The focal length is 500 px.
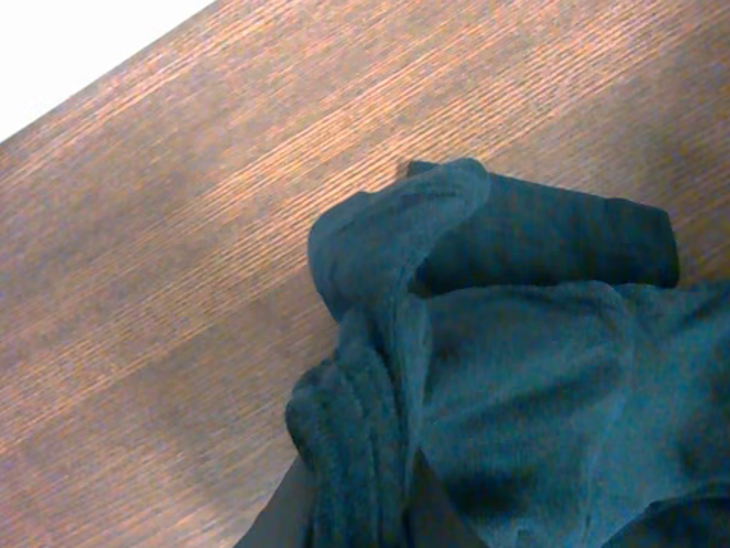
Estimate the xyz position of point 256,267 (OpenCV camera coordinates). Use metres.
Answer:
(-0.053, -0.003, 0.243)

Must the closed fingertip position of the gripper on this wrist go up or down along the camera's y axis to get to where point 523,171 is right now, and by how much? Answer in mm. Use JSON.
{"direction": "up", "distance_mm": 82}

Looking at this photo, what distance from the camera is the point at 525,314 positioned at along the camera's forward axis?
203mm

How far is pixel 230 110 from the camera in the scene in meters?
0.251

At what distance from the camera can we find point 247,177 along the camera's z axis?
9.72 inches

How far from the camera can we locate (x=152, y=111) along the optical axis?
0.256 m

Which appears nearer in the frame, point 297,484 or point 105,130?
point 297,484

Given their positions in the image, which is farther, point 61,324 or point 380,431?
point 61,324

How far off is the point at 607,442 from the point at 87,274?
25.8 cm

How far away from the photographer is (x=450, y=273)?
0.719ft

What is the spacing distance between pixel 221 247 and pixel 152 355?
0.064 metres

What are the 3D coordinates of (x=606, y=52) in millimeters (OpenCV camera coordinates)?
(112, -103, 228)

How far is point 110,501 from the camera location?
0.802 feet

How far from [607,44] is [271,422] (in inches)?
9.37

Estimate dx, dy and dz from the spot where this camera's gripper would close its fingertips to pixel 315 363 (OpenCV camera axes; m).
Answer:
(-0.023, 0.008, 0.140)

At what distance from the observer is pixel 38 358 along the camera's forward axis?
25.5 cm

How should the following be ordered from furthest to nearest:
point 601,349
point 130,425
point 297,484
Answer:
point 130,425
point 601,349
point 297,484

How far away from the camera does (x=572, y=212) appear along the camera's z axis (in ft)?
0.710

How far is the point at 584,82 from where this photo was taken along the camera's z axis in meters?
0.228

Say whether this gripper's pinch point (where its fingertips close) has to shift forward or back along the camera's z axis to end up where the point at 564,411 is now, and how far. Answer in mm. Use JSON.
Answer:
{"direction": "forward", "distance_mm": 98}

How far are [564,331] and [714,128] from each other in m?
0.118

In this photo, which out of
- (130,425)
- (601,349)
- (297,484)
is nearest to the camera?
(297,484)

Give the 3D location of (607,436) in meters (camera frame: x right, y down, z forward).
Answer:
(0.099, 0.066, 0.199)

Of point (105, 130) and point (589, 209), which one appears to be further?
point (105, 130)

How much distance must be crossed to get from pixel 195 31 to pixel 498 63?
0.511 ft

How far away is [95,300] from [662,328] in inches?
10.51

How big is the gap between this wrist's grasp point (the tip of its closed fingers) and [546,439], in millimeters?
126
